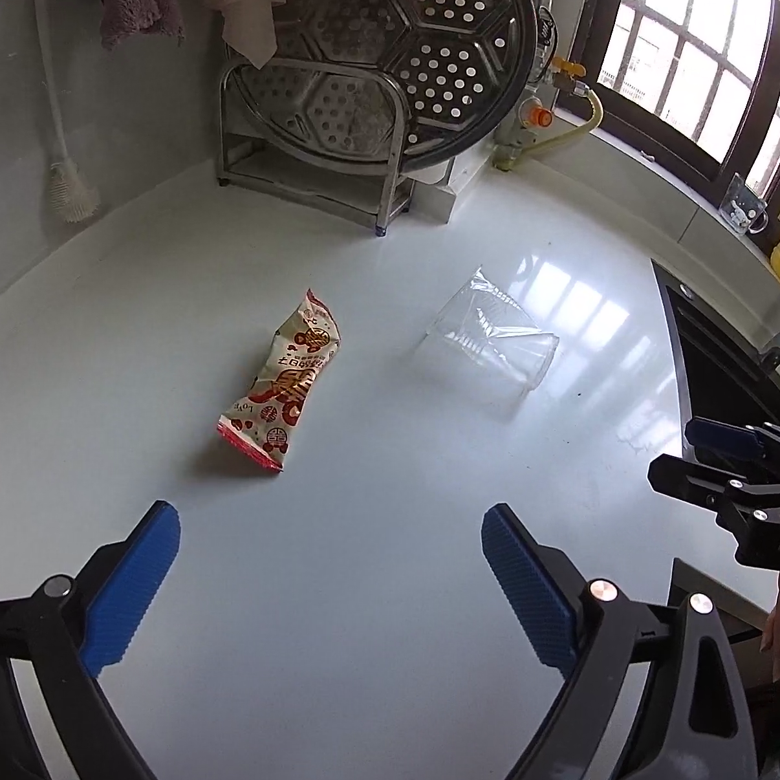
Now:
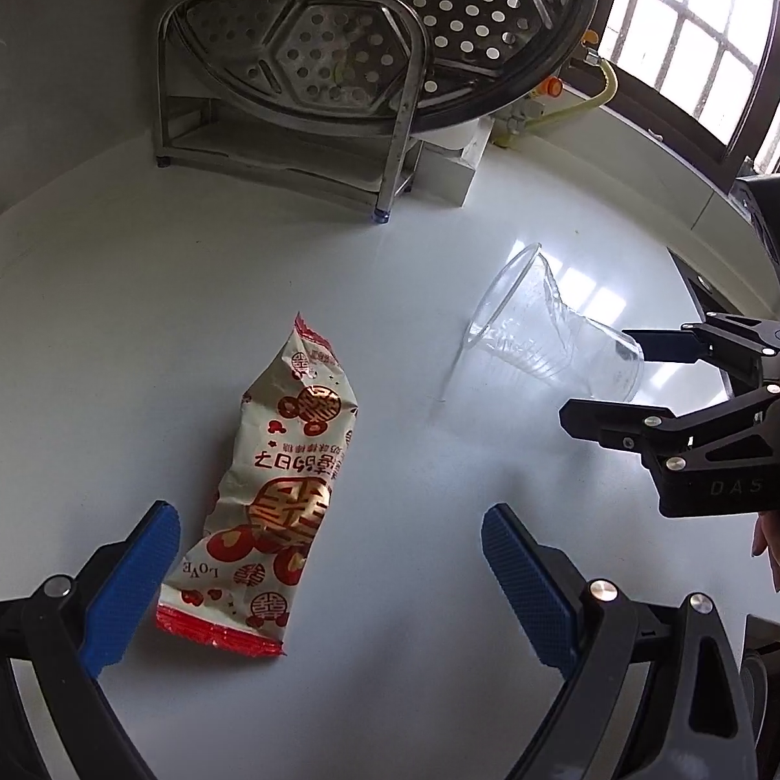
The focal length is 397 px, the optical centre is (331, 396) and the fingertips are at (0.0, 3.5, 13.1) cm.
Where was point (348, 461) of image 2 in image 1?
[330, 367]
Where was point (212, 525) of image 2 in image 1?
[252, 391]
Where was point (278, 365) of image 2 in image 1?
[295, 315]
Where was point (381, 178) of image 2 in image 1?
[379, 204]
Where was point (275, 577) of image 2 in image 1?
[282, 418]
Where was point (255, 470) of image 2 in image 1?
[278, 365]
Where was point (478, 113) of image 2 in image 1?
[447, 157]
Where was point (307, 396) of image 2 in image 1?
[311, 333]
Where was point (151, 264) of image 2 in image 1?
[218, 257]
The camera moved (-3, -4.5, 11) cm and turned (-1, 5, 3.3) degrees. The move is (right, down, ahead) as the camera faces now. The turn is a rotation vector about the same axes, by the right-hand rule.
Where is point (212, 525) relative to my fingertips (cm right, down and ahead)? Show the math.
Match in image 1: (252, 391)
Lens distortion: too large to triangulate
Depth ≈ 11.9 cm
Right of the camera ≈ -3.8 cm
Down from the camera ≈ 4.2 cm
From the fingertips = (right, down, depth) - fingertips = (-3.8, 4.2, 11.9) - (0.0, 3.5, 13.1) = (-3.8, 0.7, -1.2) cm
Would closing now pinch that exact spot? maybe
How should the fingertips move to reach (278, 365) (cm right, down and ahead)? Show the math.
Match in image 1: (295, 315)
Lens distortion: small
Without the rotation = (295, 315) rotated by (1, -5, -3.3) degrees = (255, 310)
Shift in y = 310 - 365 = -55 px
Pixels from centre = 310 - 396 = -86 px
Depth = (focal length × move down - pixels from centre × move ahead) / shift = (397 × (-4.5) - (-86) × 11) / (-55) = (-1786.5 - (-946)) / (-55) = -840.5 / (-55) = 15.3 cm
Right of the camera = (x - centre x) × depth / focal length = (278 - 331) × 15.3 / 397 = -2.0 cm
Down from the camera = (y - centre y) × depth / focal length = (365 - 396) × 15.3 / 397 = -1.2 cm
From the fingertips = (right, down, depth) - fingertips = (-2.0, -1.2, 15.3) - (0.0, 3.5, 13.1) = (-2.0, -4.7, 2.2) cm
Would closing now pinch that exact spot? no
